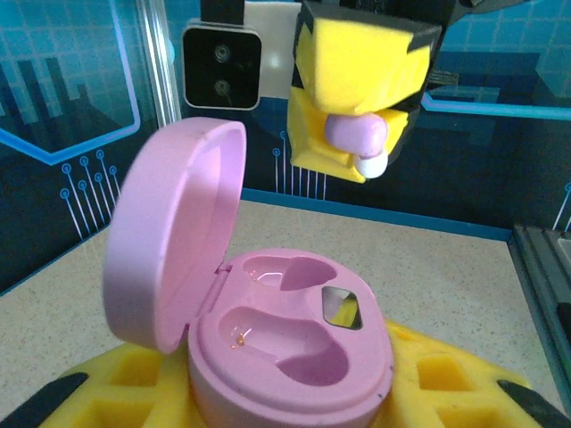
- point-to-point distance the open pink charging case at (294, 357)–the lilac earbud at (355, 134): 7.1 centimetres
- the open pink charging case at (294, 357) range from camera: 7.1 centimetres
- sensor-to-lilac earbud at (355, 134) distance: 11.1 centimetres
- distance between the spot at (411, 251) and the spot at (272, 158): 35.0 centimetres
